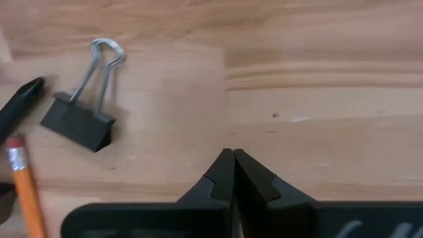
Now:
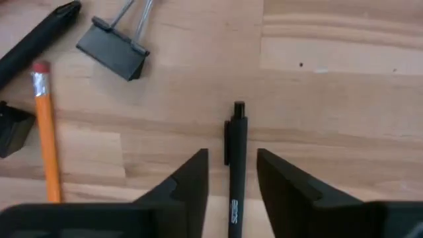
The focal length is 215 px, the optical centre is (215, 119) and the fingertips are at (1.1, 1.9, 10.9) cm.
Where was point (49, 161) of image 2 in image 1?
[34, 228]
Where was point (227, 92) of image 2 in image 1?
[200, 150]
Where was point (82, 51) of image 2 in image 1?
[47, 127]
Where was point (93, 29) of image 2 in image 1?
[56, 104]
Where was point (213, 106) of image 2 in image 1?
[188, 166]
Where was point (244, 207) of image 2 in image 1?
out of view
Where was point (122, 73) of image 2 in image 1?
[89, 144]
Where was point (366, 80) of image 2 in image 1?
[351, 124]
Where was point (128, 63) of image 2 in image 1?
[93, 134]
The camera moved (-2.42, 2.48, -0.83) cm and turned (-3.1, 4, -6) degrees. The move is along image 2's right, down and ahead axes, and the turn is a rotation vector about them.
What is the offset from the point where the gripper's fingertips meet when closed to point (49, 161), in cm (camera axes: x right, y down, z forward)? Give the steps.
In image 1: (34, 228)
Lens distortion: small
Corrected for the turn = (34, 228) rotated by (3.1, -4, 6) degrees = (1, 199)
Shift in x = 1 - 49 = -48 px
Pixels from centre = 1 - 215 = -214 px
Depth = (focal length * move right - pixels from centre * move ahead) / shift = (215 * (-2.42) - (-214) * (-0.83)) / (-48) = (-520.3 - 177.62) / (-48) = -697.92 / (-48) = 14.5 cm
Right of the camera = (x - centre x) * depth / focal length = (49 - 215) * 14.5 / 215 = -11.2 cm
Down from the camera = (y - centre y) * depth / focal length = (161 - 119) * 14.5 / 215 = 2.8 cm
Offset = (right, down, depth) - fingertips = (-11.2, 2.8, 14.5) - (1.1, 1.9, 10.9) = (-12.3, 0.9, 3.6) cm
Between the fingers? no
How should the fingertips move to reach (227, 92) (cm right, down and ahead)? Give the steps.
In image 1: (200, 150)
Lens distortion: small
Corrected for the turn = (200, 150) rotated by (3.1, -4, 6) degrees = (182, 136)
Shift in x = 182 - 227 = -45 px
Pixels from centre = 182 - 215 = -33 px
Depth = (focal length * move right - pixels from centre * move ahead) / shift = (215 * (-2.42) - (-33) * (-0.83)) / (-45) = (-520.3 - 27.39) / (-45) = -547.69 / (-45) = 12.2 cm
Right of the camera = (x - centre x) * depth / focal length = (227 - 215) * 12.2 / 215 = 0.7 cm
Down from the camera = (y - centre y) * depth / focal length = (92 - 119) * 12.2 / 215 = -1.5 cm
Offset = (right, down, depth) - fingertips = (0.7, -1.5, 12.2) - (1.1, 1.9, 10.9) = (-0.4, -3.4, 1.3) cm
Between the fingers? no
